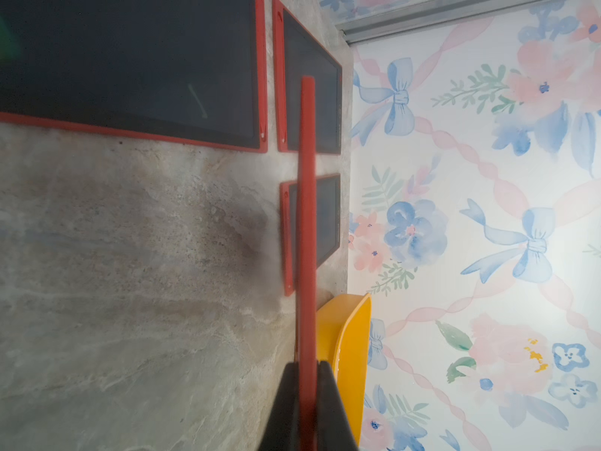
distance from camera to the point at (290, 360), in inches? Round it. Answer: 15 in
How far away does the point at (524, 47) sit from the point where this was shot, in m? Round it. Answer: 0.43 m
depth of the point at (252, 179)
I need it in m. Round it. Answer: 0.26 m
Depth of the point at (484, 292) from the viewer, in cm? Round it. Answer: 53 cm
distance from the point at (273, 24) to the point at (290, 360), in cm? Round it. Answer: 40 cm
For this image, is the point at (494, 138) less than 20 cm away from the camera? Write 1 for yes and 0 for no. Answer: 0
